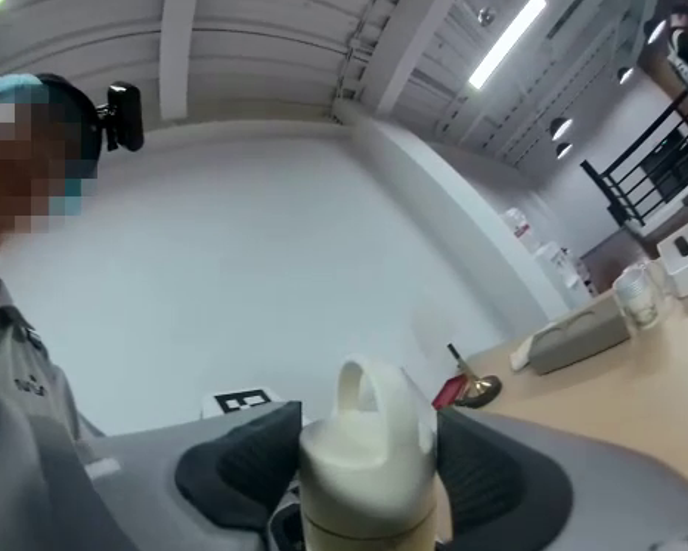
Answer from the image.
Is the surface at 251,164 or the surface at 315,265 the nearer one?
the surface at 315,265
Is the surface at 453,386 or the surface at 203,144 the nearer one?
the surface at 453,386
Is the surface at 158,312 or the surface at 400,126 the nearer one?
the surface at 158,312
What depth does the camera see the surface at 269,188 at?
around 1108 millimetres
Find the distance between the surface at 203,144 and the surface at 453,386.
around 1803 millimetres
